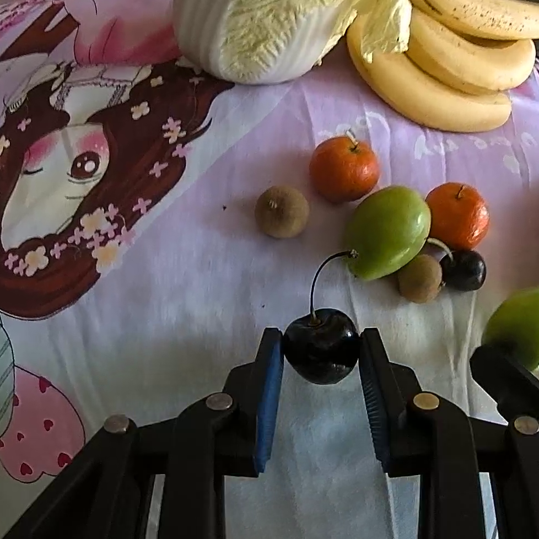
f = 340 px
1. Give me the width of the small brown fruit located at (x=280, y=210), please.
27 millimetres
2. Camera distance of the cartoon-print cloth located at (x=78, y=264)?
145 millimetres
